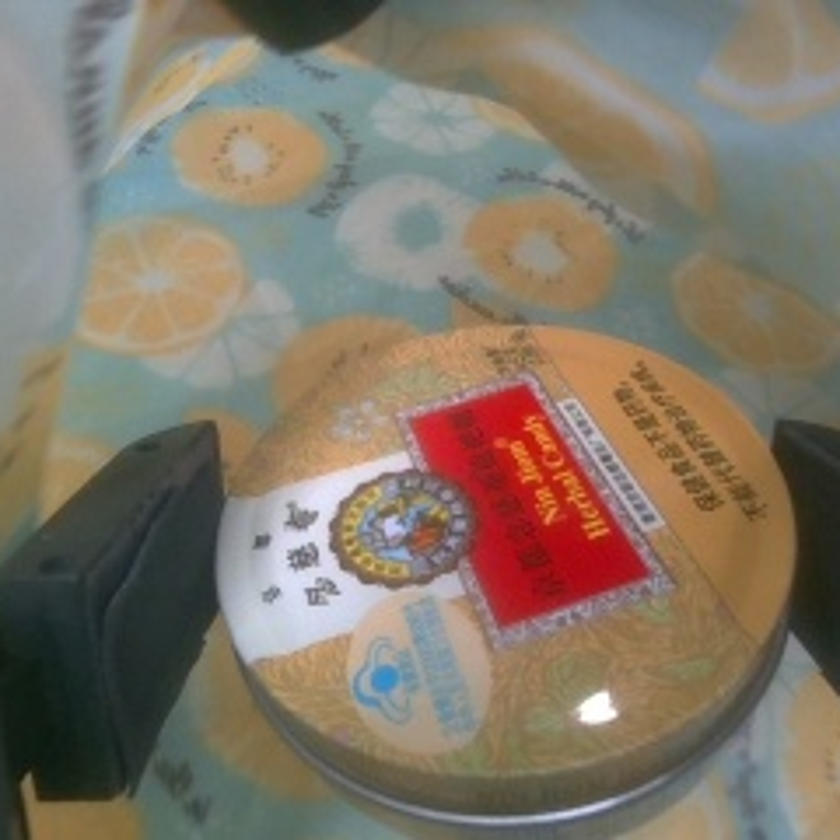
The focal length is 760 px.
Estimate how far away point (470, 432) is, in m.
0.091
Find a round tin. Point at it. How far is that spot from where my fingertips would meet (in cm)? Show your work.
Where the fingertips would meet: at (485, 470), depth ≈ 11.4 cm
Round tin: at (512, 568), depth ≈ 7.8 cm
Forward = object depth - fingertip depth = 7.8 - 11.4 = -3.6 cm
Right of the fingertips ≈ 0.0 cm
Down from the fingertips ≈ 0.8 cm
Total distance = √(forward² + right² + down²) = √((-3.6)² + 0.0² + 0.8²) = 3.7 cm
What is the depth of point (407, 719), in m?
0.070
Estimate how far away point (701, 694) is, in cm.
6.7
